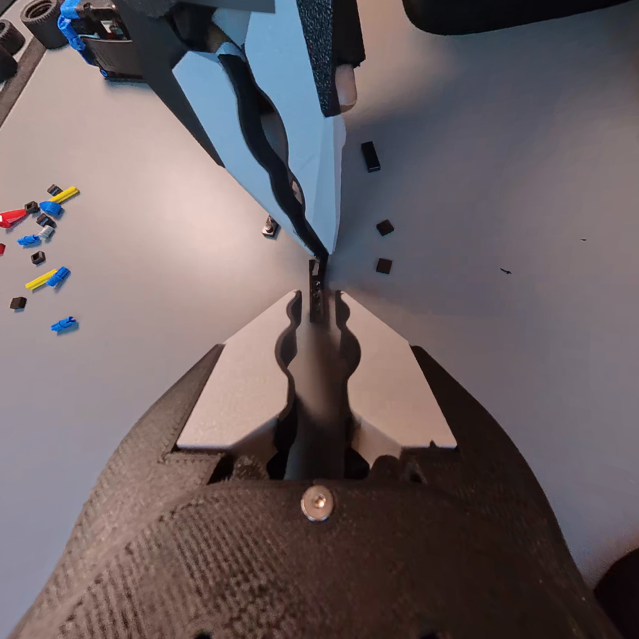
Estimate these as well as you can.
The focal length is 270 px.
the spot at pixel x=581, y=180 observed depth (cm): 15.9
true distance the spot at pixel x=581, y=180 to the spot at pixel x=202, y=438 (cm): 23.5
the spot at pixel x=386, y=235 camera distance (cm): 16.8
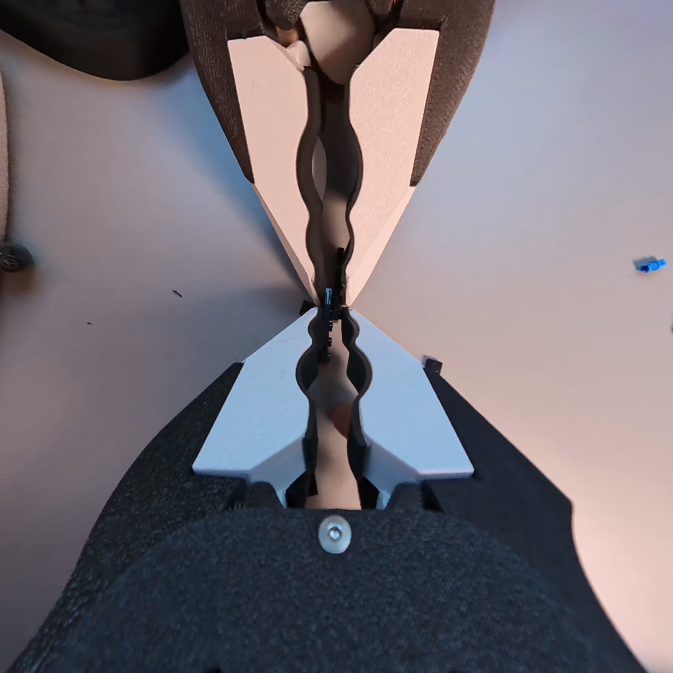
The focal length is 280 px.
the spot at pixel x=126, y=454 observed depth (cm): 14.1
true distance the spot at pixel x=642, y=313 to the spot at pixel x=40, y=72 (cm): 37.3
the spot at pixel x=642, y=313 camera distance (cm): 16.9
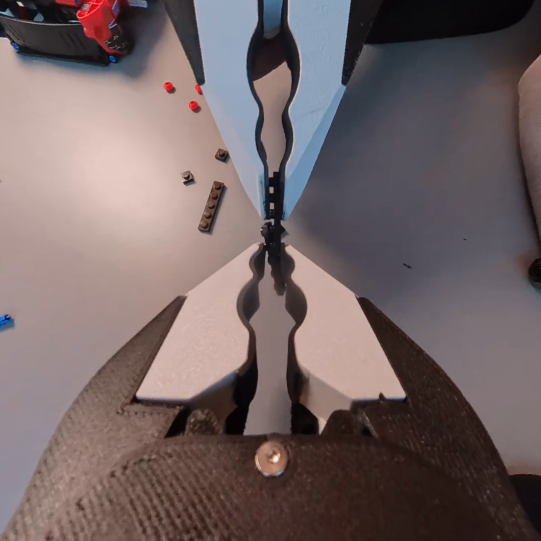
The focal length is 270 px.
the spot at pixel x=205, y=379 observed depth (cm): 6.8
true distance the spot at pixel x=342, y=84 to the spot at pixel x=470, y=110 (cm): 17.0
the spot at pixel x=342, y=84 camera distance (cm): 11.7
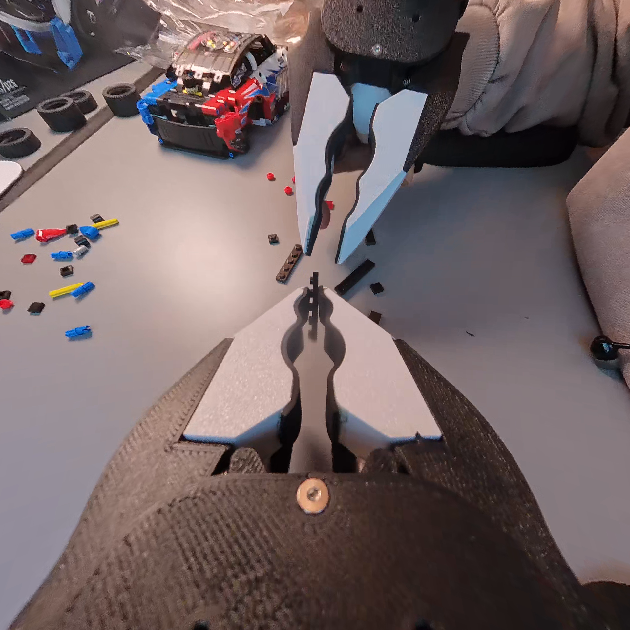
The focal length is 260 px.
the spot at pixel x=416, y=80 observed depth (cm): 14.5
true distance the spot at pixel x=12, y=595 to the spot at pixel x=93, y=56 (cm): 63.2
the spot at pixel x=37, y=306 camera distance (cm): 19.9
